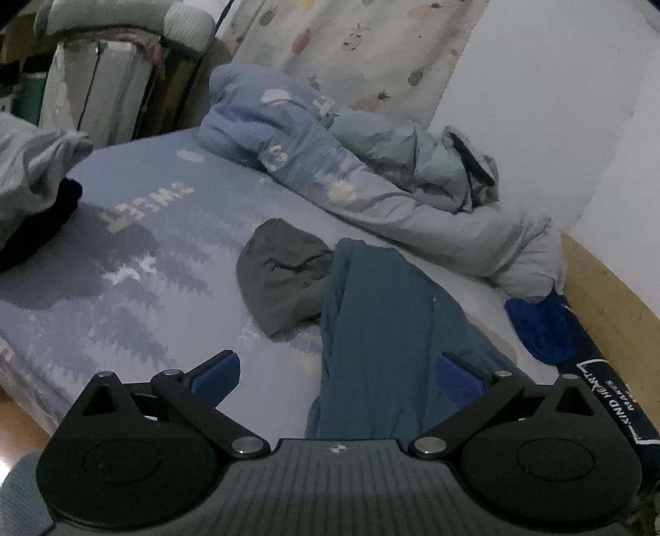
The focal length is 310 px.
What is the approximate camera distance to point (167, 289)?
13.93 inches

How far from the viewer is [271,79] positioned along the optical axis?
0.822m

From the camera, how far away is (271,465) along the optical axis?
5.2cm

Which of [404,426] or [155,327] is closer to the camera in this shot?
[155,327]

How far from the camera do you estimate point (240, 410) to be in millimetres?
279

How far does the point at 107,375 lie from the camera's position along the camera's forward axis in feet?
0.251

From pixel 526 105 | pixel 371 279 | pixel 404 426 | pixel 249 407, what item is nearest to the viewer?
pixel 249 407

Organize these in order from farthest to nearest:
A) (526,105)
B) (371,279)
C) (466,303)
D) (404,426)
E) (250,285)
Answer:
(526,105) → (466,303) → (371,279) → (250,285) → (404,426)

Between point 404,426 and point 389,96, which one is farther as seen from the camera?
point 389,96

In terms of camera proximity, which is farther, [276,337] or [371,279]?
[371,279]

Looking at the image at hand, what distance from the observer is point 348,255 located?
0.570 meters

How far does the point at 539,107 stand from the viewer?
42.67 inches

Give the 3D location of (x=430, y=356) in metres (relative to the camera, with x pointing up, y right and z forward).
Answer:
(-0.129, 0.146, 0.477)

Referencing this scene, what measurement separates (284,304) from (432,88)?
1.255 m

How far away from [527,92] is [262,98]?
121.2 cm

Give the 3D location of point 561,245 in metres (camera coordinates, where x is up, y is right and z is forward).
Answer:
(0.128, 0.849, 0.955)

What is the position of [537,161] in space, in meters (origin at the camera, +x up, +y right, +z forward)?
(0.587, 0.984, 1.221)

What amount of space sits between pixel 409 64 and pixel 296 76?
518 mm

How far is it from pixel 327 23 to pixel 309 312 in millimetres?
1342

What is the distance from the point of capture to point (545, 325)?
35.97 inches

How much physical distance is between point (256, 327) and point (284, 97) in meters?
0.744

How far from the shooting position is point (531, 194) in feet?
4.309

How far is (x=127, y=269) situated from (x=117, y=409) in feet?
1.181
